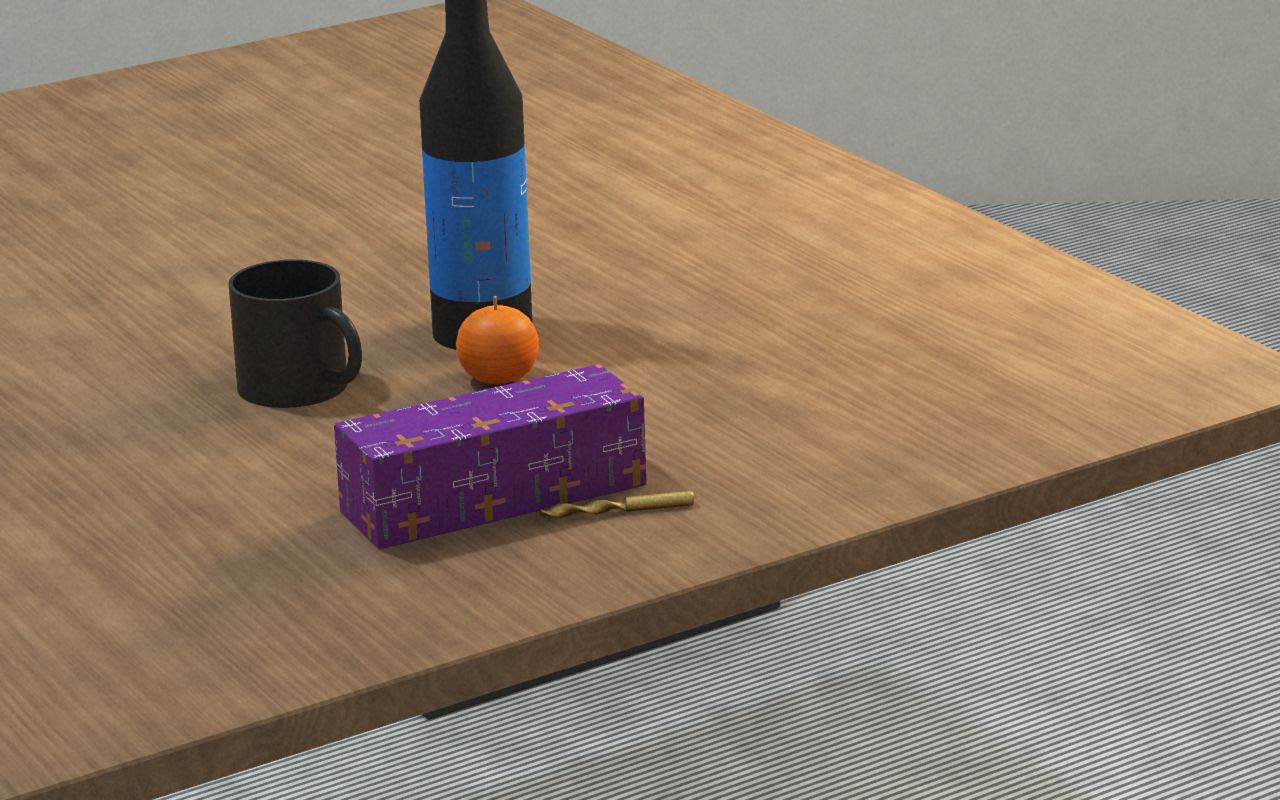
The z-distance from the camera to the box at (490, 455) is 221 centimetres.
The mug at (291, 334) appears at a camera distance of 239 centimetres.
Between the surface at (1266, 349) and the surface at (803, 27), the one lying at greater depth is the surface at (803, 27).
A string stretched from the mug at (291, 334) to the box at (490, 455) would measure 25 centimetres.
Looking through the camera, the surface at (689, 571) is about 215 centimetres away.
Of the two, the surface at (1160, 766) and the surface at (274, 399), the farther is the surface at (1160, 766).
